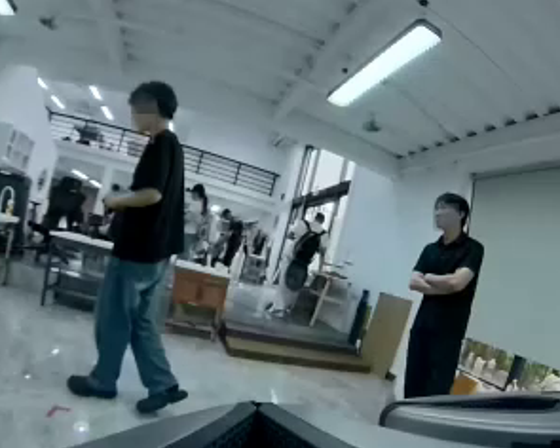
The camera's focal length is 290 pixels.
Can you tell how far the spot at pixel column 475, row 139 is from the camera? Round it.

Around 10 feet.

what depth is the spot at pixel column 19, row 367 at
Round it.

Around 4 feet.

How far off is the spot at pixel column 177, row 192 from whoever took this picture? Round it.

Around 4 feet.

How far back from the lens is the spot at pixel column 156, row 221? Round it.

Around 4 feet.

